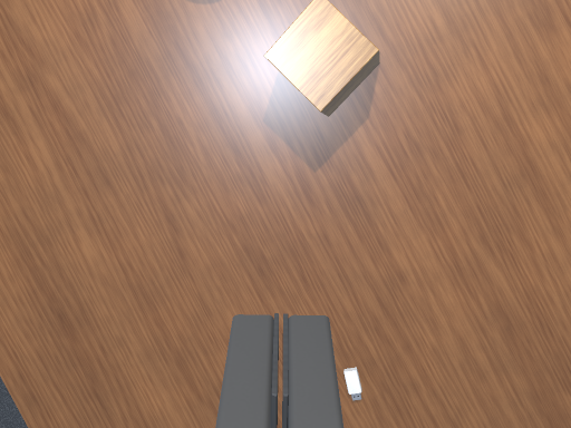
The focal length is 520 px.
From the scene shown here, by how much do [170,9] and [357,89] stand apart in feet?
0.577

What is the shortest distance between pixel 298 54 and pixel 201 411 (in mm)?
334

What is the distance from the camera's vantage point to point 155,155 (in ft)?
1.520

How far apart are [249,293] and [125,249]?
0.124 m

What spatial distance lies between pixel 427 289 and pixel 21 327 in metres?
0.391

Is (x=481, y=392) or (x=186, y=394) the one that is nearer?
(x=481, y=392)

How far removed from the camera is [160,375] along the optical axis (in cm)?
49.0

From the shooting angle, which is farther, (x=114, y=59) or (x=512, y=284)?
(x=114, y=59)

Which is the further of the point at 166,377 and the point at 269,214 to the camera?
the point at 166,377

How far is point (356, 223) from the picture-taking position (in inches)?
17.21

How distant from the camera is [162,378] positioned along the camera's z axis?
490 millimetres

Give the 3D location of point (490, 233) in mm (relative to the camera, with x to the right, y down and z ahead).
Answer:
(166, 16, 418)

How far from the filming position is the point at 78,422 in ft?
1.683

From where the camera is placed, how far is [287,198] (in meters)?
0.446

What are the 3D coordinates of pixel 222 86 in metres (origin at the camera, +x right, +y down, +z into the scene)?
(-0.054, -0.110, 0.444)

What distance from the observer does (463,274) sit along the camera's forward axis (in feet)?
1.398

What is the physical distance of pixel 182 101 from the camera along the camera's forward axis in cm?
45.3
